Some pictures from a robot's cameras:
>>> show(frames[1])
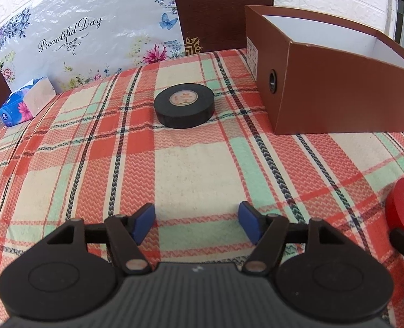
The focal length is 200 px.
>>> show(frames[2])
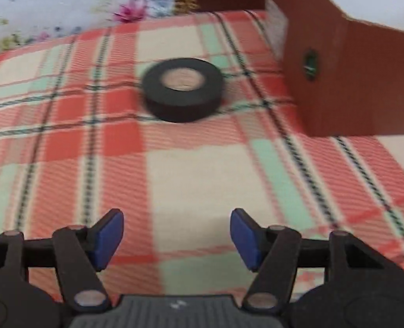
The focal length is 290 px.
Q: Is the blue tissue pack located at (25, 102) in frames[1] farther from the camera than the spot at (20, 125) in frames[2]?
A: Yep
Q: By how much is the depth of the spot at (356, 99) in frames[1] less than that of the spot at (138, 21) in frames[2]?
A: 9.5 inches
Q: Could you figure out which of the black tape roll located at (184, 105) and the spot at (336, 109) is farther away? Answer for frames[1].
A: The black tape roll located at (184, 105)
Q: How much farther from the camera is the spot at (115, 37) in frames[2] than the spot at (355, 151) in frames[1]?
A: 6.2 inches
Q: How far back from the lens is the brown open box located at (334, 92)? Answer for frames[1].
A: 6.0 inches
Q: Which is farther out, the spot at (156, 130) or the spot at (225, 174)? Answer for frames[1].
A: The spot at (156, 130)
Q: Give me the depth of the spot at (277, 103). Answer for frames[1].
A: 7.4 inches
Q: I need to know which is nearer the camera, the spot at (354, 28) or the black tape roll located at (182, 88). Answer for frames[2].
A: The spot at (354, 28)
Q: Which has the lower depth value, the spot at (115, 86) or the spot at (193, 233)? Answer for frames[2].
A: The spot at (193, 233)
